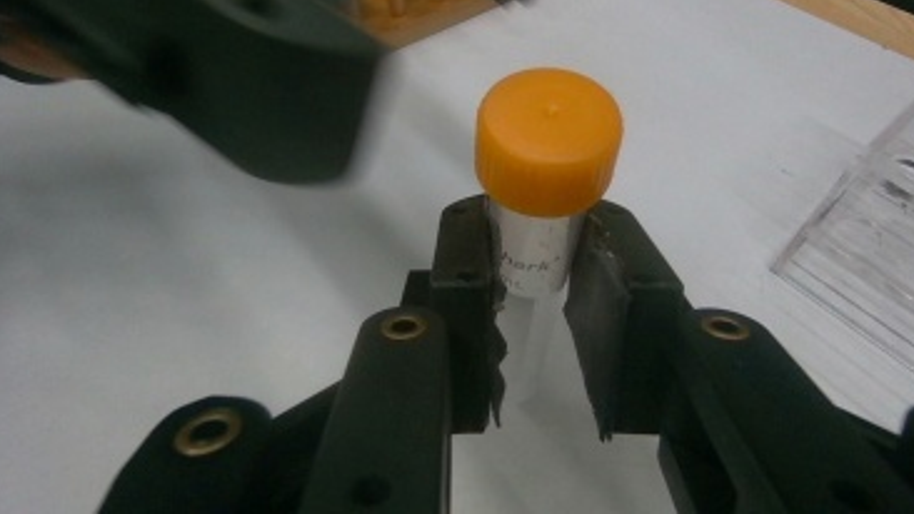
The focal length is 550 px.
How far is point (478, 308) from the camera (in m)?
0.072
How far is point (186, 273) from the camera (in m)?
0.235
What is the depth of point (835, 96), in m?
0.314
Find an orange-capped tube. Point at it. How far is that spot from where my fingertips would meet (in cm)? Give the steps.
Where the fingertips would meet: pixel (521, 245), depth: about 11.2 cm
Orange-capped tube: pixel (550, 121), depth: about 6.2 cm
Forward = object depth - fingertip depth = 6.2 - 11.2 = -5.0 cm
Right of the fingertips: about -0.1 cm
Down from the fingertips: about -1.7 cm
Straight-line distance = sqrt(forward^2 + right^2 + down^2) = sqrt((-5.0)^2 + (-0.1)^2 + (-1.7)^2) = 5.3 cm
